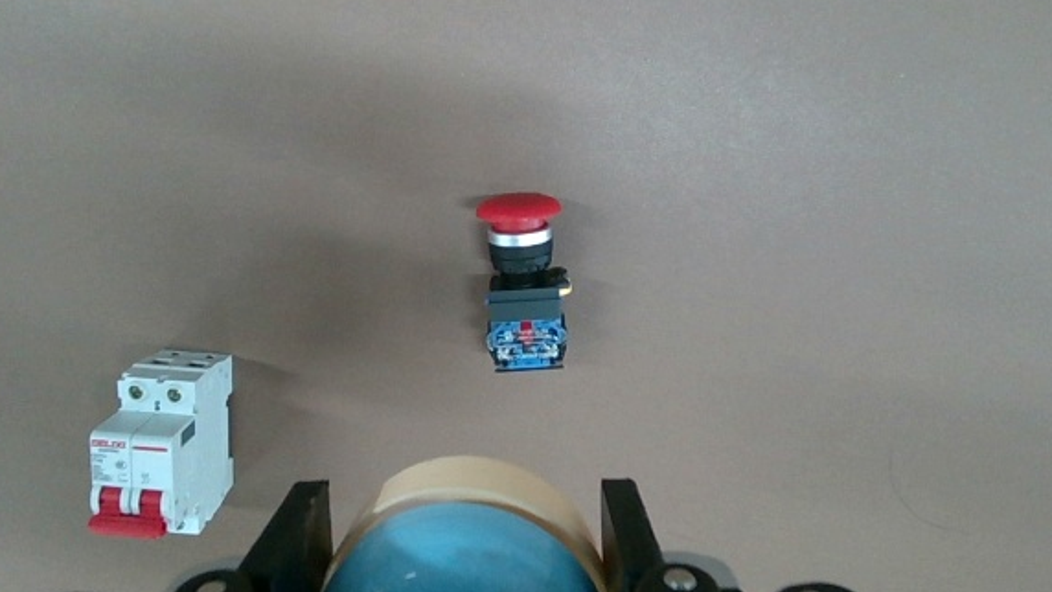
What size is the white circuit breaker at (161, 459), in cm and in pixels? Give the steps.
Real span ≈ 8.7 cm
Opposite edges: (161, 352), (161, 535)
Span in the image = 535 − 352 = 183 px
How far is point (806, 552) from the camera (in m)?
0.372
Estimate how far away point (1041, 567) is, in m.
0.371
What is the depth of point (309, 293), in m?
0.350
